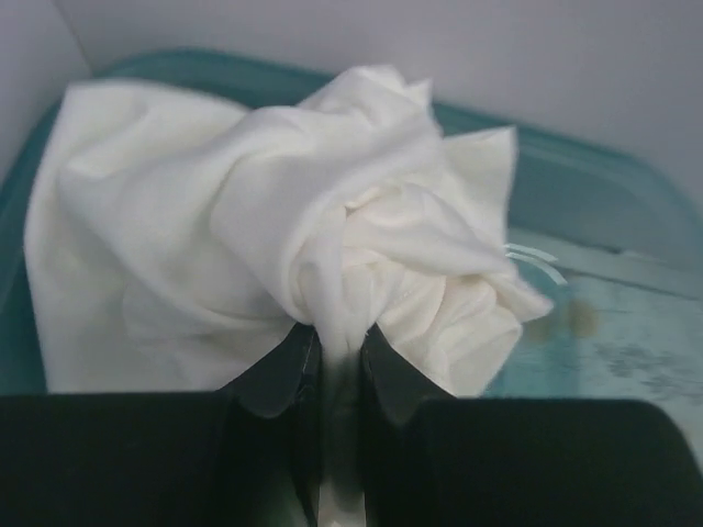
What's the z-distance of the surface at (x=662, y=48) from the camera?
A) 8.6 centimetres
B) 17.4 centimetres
B) 17.4 centimetres
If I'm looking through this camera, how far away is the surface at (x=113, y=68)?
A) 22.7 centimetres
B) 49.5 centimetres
A) 22.7 centimetres
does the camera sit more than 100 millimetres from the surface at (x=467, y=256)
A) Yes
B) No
A) Yes
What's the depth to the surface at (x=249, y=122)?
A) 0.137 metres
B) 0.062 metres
A) 0.137 metres
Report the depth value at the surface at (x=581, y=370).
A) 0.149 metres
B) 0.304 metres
B) 0.304 metres
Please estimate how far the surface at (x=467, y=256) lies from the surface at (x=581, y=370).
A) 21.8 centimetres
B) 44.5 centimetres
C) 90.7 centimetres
A) 21.8 centimetres
